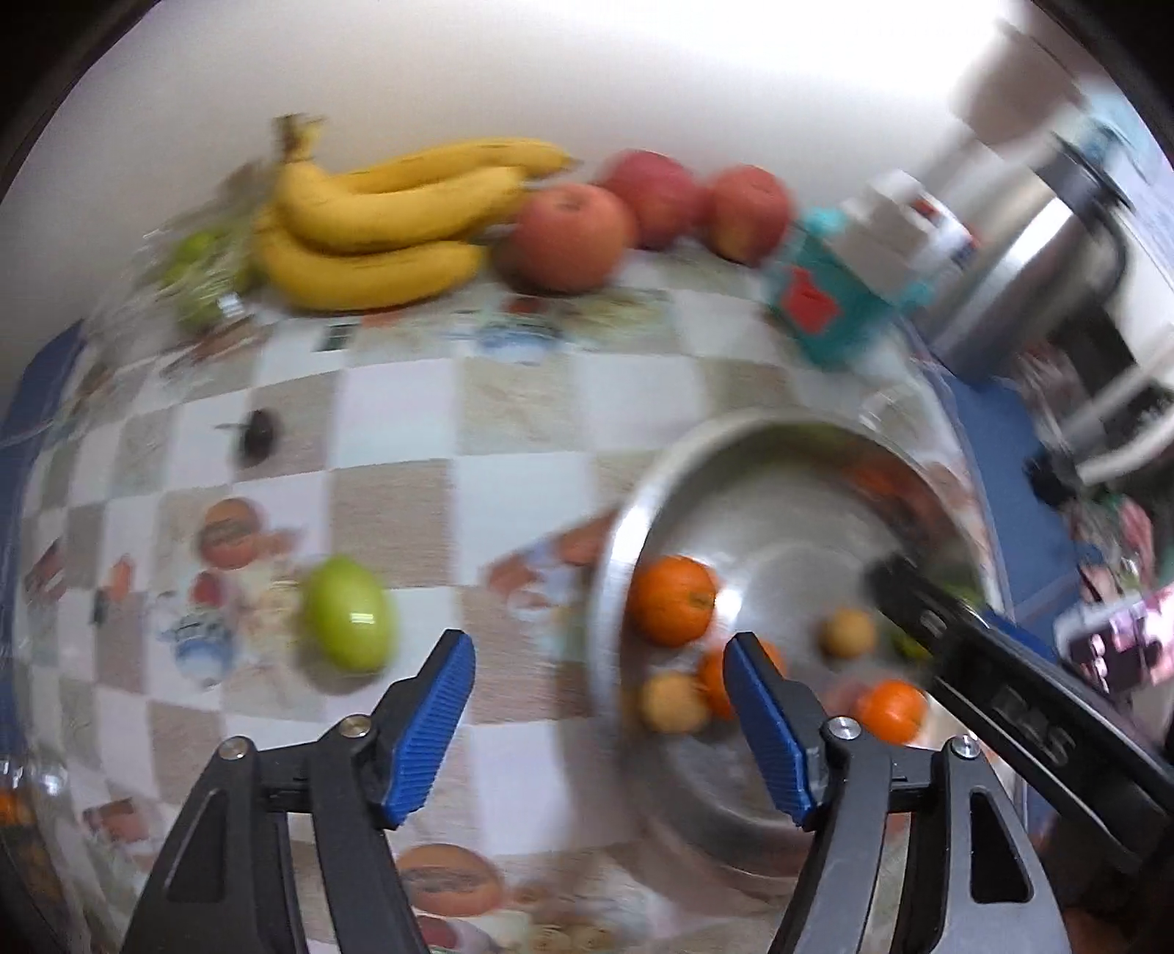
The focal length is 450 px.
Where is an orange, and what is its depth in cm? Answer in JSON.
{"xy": [670, 601], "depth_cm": 16.6}
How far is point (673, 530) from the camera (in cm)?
19.4
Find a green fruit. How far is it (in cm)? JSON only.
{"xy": [348, 614], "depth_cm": 14.6}
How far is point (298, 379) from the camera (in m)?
0.208
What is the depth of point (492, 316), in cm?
23.7
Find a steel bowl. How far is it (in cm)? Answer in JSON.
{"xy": [789, 501], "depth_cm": 21.8}
